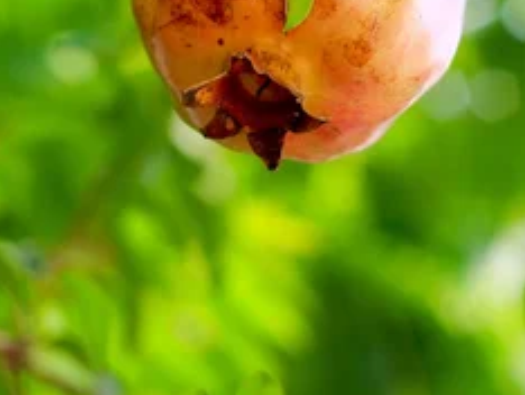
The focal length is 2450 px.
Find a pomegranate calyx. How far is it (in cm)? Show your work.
Position in the image: (252, 108)
Edges: (194, 86), (310, 131)
Apparent span = √((310 - 194)² + (131 - 86)²) = 124 px
Real span ≈ 3.0 cm
Depth = focal length × real span / apparent span = 2450 × 3.0 / 124 = 59.3 cm
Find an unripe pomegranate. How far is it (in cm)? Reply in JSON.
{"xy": [342, 28], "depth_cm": 58.4}
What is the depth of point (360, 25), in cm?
58.5
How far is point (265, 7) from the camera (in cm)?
58.2
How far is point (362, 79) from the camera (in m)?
0.589
